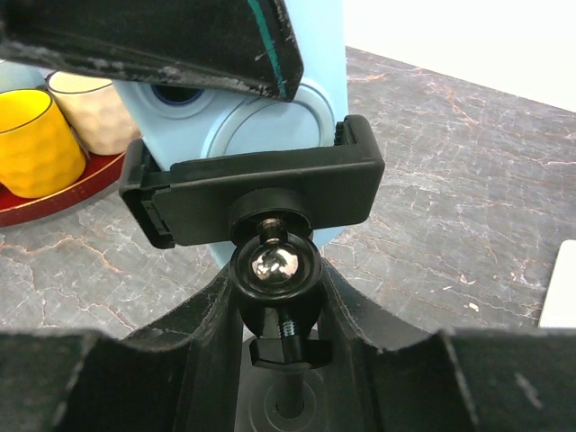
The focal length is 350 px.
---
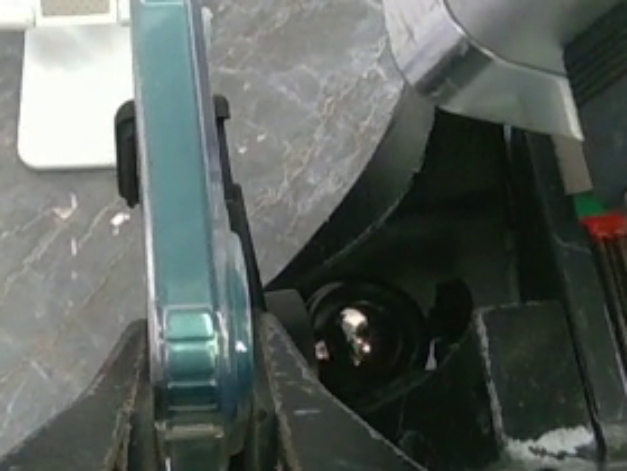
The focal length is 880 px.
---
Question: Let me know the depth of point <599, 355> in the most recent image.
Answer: About 4.6 inches from the camera.

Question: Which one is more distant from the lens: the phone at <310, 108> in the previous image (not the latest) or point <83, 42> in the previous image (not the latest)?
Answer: The phone at <310, 108> in the previous image (not the latest).

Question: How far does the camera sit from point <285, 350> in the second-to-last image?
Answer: Point <285, 350> in the second-to-last image sits about 3.8 inches away.

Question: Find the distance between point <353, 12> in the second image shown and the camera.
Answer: Roughly 17.2 inches.

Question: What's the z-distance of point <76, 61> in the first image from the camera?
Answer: Point <76, 61> in the first image sits about 2.6 inches away.

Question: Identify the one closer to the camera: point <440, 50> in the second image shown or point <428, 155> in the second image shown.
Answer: Should be point <440, 50> in the second image shown.

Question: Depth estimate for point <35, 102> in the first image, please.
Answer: Close to 14.3 inches.

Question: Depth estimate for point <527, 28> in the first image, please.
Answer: That's 18.1 inches.

